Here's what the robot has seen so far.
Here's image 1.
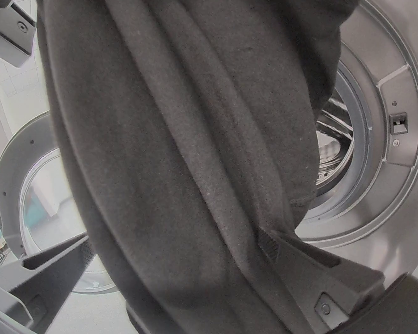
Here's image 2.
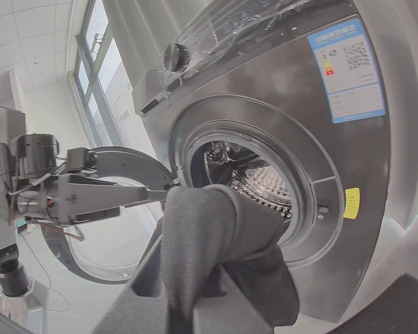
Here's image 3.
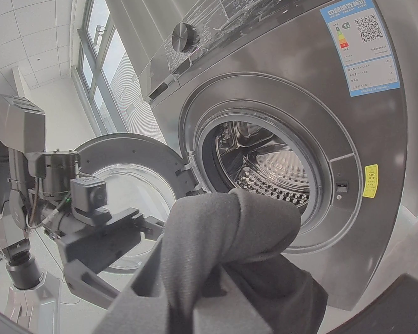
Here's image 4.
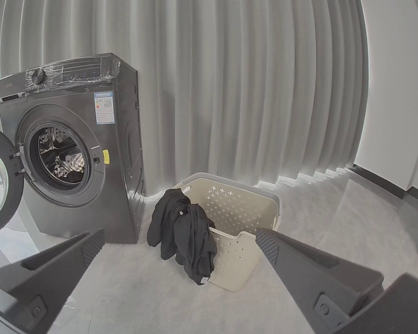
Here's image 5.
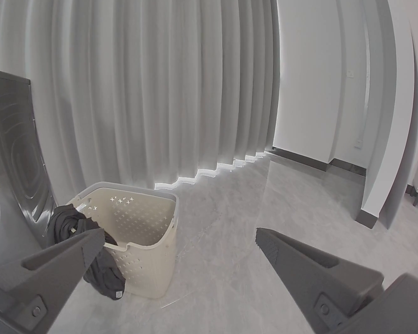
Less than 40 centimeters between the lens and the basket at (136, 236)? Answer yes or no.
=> No.
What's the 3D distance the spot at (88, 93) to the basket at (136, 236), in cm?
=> 81.9 centimeters.
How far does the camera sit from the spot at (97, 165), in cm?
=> 89.1 centimeters.
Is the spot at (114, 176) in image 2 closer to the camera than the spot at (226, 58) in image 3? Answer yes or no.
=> No.
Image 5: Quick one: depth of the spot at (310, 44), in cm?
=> 134.0 centimeters.
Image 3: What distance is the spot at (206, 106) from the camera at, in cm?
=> 34.7 centimeters.
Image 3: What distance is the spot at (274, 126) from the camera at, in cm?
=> 26.2 centimeters.
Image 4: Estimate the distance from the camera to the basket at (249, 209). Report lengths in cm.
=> 68.5 centimeters.
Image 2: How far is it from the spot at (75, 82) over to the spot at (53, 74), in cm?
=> 55.3 centimeters.
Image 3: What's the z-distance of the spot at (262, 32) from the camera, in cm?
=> 17.9 centimeters.
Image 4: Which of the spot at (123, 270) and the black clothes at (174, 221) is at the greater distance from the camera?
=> The spot at (123, 270).
